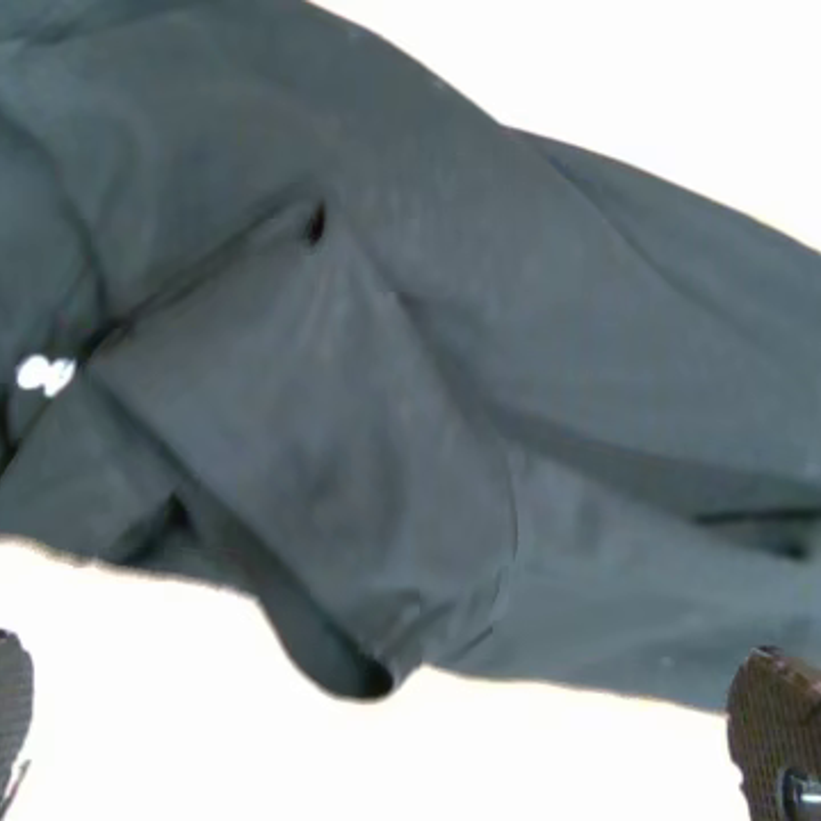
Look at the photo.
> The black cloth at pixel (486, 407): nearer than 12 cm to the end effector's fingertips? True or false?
False.
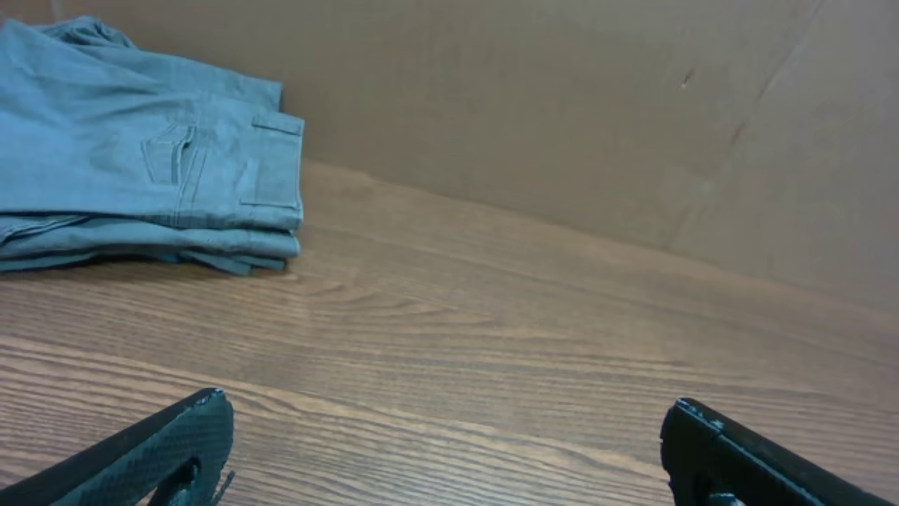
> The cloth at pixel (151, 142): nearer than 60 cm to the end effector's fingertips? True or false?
True.
